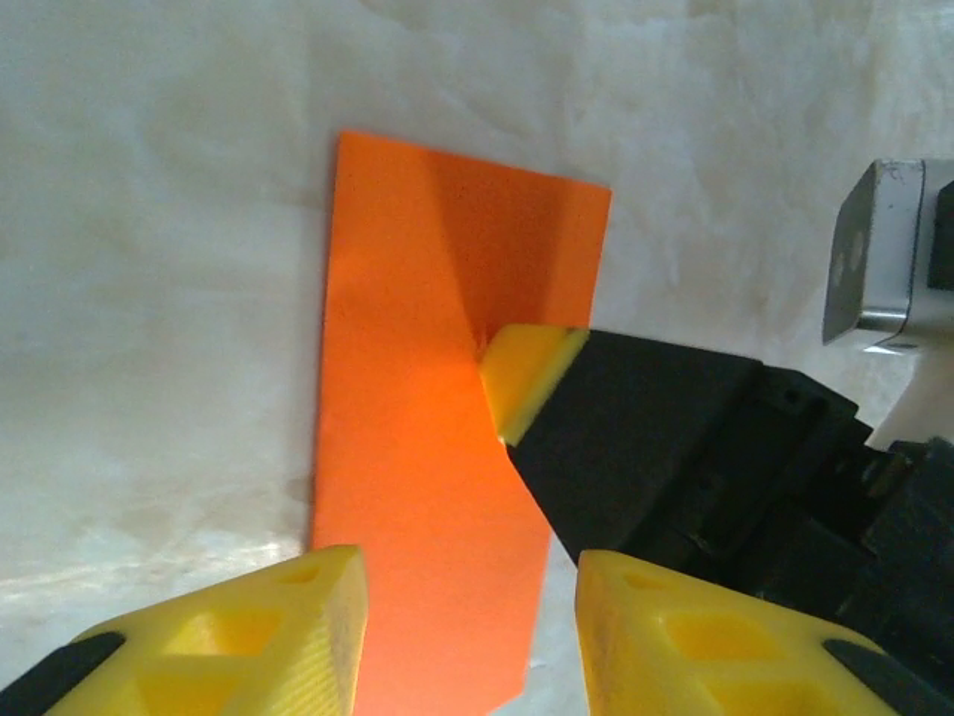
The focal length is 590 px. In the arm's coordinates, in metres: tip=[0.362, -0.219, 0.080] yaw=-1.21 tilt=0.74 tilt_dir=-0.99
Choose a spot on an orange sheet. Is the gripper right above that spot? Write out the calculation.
Orange sheet: pixel (455, 246)
Going straight down, the gripper lands at: (291, 445)
Gap right in the image ~ 0.047 m
Gap up in the image ~ 0.043 m
Image right, in the arm's axes = (cos(yaw), sin(yaw)) = (cos(-1.21), sin(-1.21)) = (0.353, -0.936)
Image up, in the arm's axes = (-sin(yaw), cos(yaw)) = (0.936, 0.353)
Move = gap right * image right + gap up * image up = 0.047 * (0.353, -0.936) + 0.043 * (0.936, 0.353) = (0.057, -0.029) m
Target = tip + move = (0.362, -0.219) + (0.057, -0.029) = (0.419, -0.248) m
Distance to move = sqrt(0.057**2 + (-0.029)**2) = 0.064 m
Lined up (within 0.02 m)? 0.064 >= 0.02, so no
